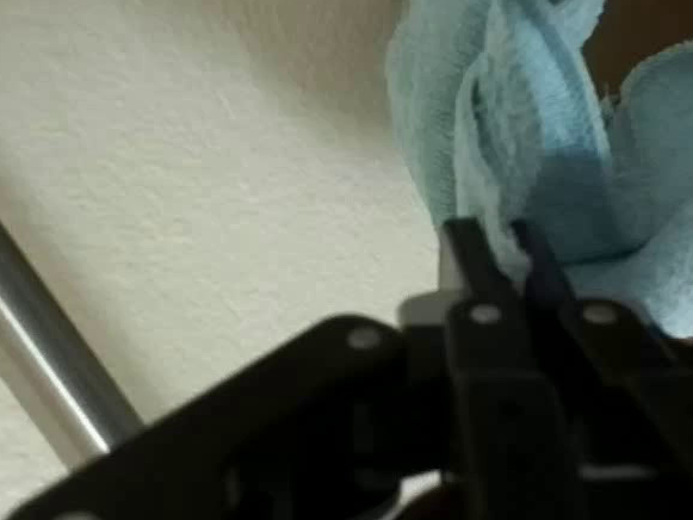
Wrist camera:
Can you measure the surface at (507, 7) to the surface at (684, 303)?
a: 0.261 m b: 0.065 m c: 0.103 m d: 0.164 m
b: 0.065 m

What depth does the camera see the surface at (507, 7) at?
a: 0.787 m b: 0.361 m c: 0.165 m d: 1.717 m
c: 0.165 m

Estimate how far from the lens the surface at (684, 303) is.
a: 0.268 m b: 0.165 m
b: 0.165 m

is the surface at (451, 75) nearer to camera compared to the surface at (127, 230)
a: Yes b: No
a: Yes

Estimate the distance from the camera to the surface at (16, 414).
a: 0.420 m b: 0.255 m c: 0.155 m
b: 0.255 m

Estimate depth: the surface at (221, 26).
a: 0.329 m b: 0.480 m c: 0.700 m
a: 0.329 m

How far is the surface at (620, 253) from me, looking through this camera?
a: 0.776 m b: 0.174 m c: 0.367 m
b: 0.174 m

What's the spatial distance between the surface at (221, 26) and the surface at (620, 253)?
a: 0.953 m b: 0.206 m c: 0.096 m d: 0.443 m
b: 0.206 m

